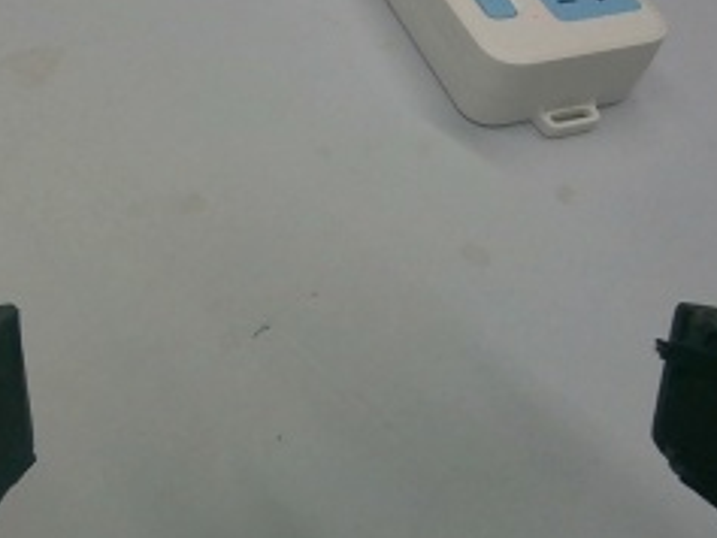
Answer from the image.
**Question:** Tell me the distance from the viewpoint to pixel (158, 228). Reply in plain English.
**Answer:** Approximately 195 mm.

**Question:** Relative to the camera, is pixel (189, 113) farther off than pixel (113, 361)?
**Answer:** Yep

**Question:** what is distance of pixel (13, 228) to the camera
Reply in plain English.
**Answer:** Approximately 188 mm.

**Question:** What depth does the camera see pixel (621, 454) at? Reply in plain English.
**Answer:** Somewhere near 176 mm.

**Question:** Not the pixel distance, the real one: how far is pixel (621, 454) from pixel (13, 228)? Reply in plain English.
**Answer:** The distance is about 182 mm.

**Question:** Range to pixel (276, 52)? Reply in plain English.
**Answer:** Pixel (276, 52) sits about 248 mm away.

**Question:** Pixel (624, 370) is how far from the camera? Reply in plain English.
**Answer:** It's 191 mm away.

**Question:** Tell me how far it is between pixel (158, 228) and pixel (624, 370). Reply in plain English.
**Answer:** roughly 140 mm

